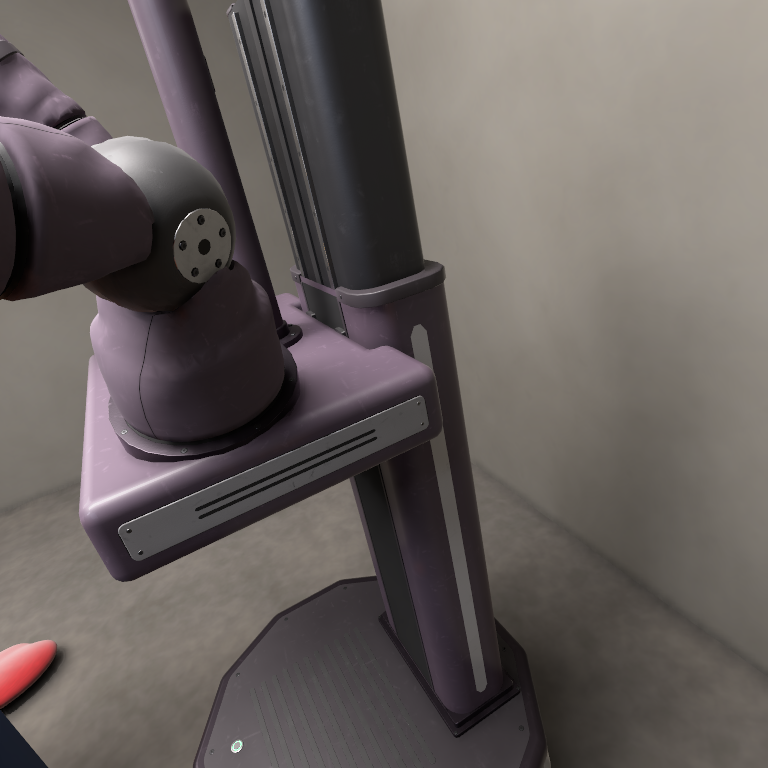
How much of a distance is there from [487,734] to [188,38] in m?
1.007

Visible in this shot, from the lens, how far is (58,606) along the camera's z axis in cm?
165.4

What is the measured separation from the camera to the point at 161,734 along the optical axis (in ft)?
3.953

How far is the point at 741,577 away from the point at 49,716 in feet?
5.378

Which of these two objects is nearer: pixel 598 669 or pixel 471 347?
pixel 598 669

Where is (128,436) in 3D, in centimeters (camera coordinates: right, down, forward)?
(-20.8, 4.3, 42.2)

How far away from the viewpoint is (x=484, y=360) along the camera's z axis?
1577 millimetres

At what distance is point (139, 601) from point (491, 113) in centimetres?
168.3

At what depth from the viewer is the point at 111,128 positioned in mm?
2004

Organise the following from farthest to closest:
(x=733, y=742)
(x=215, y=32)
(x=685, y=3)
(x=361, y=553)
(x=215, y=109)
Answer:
1. (x=215, y=32)
2. (x=361, y=553)
3. (x=733, y=742)
4. (x=685, y=3)
5. (x=215, y=109)

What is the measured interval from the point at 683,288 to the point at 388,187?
2.157ft

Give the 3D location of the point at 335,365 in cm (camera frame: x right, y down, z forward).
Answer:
(-4.9, -1.9, 52.4)

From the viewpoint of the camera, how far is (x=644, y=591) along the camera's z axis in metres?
1.293

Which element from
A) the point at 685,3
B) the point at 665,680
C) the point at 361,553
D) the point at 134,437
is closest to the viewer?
the point at 134,437

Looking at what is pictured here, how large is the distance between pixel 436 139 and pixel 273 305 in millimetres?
1007

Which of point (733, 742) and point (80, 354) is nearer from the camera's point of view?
point (733, 742)

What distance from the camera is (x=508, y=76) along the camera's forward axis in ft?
3.578

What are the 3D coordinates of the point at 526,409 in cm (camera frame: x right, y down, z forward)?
(40.5, 7.2, 147.5)

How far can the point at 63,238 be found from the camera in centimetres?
26.5

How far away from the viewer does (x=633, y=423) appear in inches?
44.66

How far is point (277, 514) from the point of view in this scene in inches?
73.12

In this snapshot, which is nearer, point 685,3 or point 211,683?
point 685,3

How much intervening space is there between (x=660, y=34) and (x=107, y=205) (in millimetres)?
887
